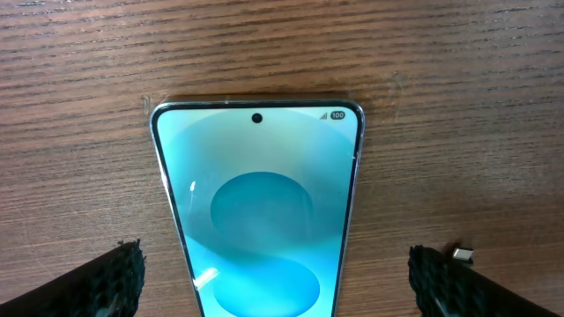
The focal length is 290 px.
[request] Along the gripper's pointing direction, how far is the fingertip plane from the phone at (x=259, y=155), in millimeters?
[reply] 20
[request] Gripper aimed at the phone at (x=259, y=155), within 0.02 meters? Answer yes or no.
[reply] no
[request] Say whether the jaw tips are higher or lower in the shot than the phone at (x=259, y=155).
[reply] lower
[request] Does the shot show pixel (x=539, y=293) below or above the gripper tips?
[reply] below
